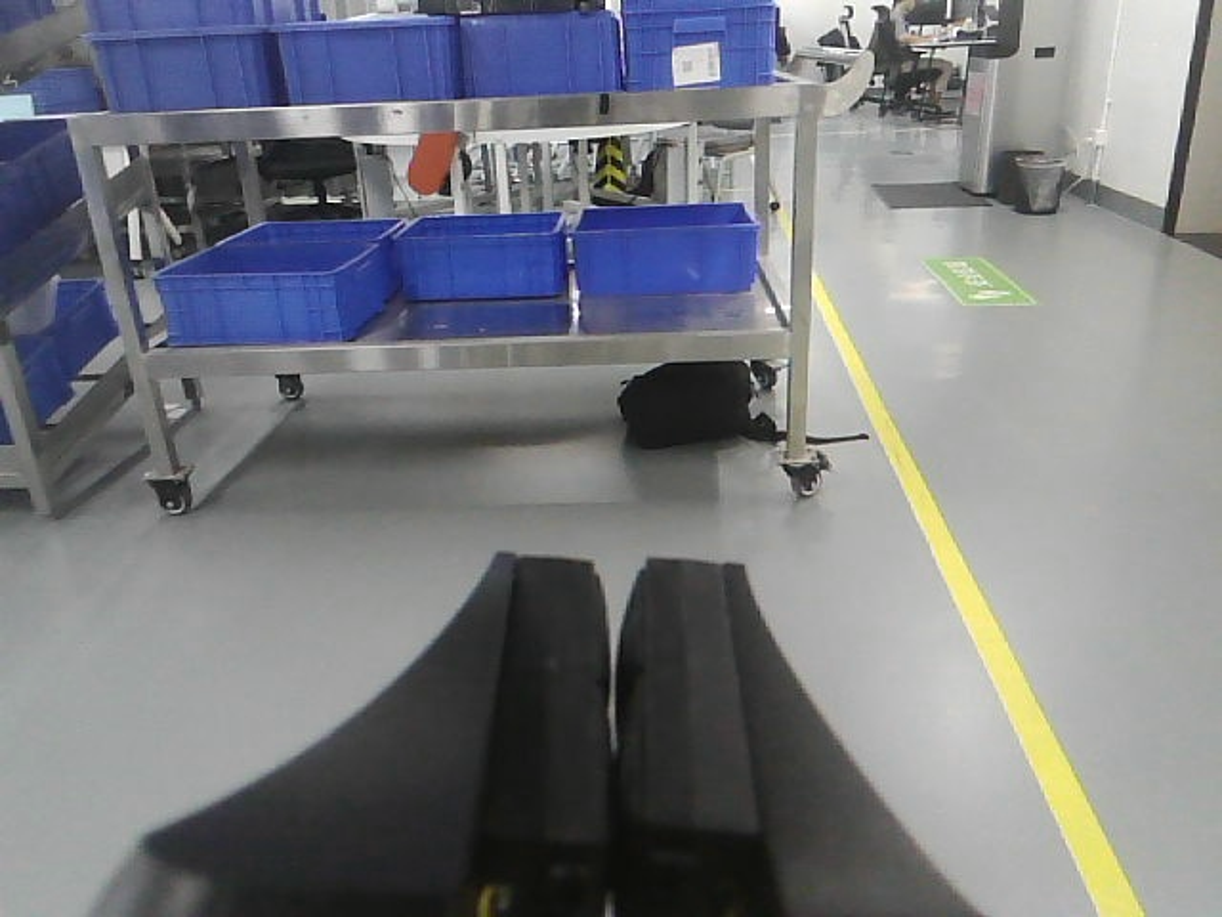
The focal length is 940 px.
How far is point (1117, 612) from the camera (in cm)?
169.9
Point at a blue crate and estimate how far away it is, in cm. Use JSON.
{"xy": [680, 247], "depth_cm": 200.7}
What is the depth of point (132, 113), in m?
1.92
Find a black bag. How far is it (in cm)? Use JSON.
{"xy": [684, 402], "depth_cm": 224.8}
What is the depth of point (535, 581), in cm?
10.4
